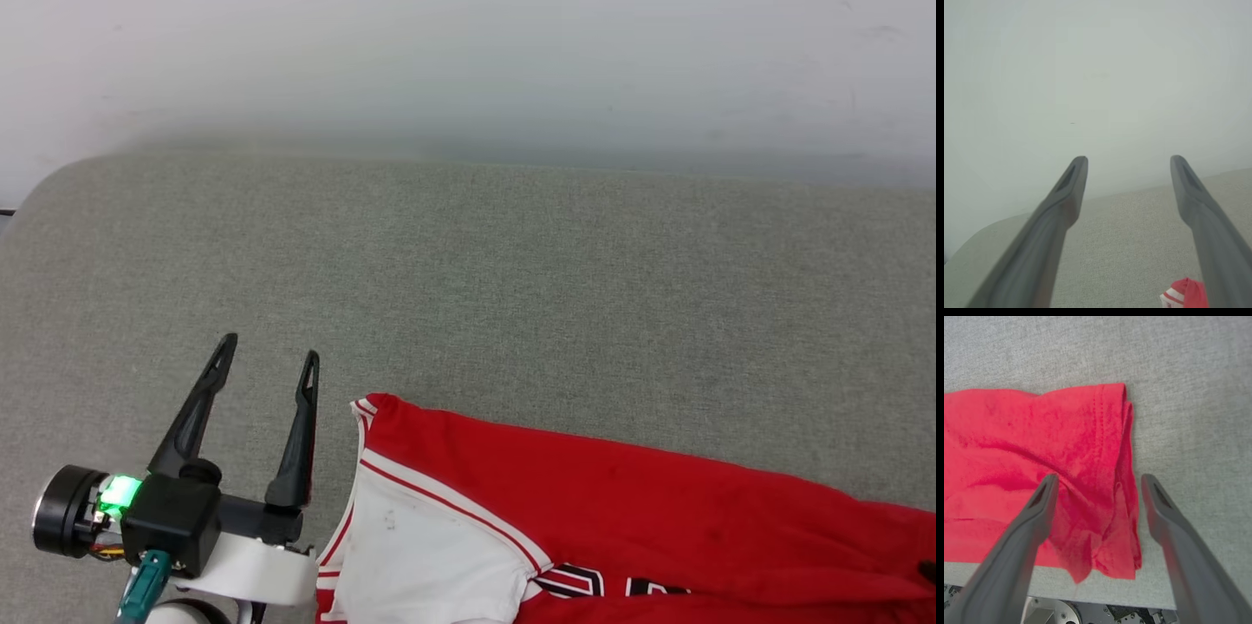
Please report the distance between the lens and the pale wall @ (1138, 77). (in cm) Answer in JSON.
Answer:
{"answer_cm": 58.4}
Which sits further from the lens, the point at (947, 196) or the point at (967, 256)? Answer in JSON.
Answer:
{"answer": "point at (947, 196)"}
Between the point at (1119, 292) and the point at (1004, 105), which is at greater depth? Answer in JSON.
Answer:
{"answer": "point at (1004, 105)"}
